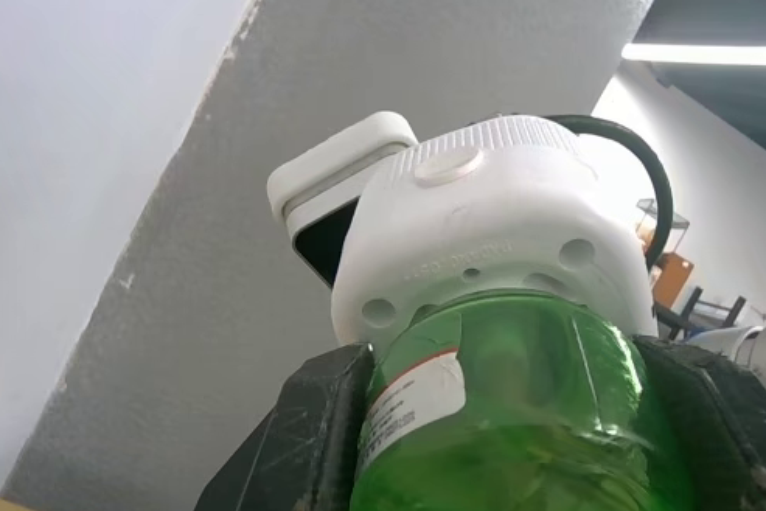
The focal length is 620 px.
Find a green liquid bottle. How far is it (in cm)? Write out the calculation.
Location: (522, 493)
Opposite edges: (359, 461), (681, 461)
Size in pixels = 681 − 359 = 322 px
True size ≈ 3.9 cm
Distance from the camera = focal length × true size / size in pixels = 620 × 3.9 / 322 = 7.5 cm
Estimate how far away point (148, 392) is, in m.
0.641
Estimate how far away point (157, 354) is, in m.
0.630
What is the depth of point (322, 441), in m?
0.071
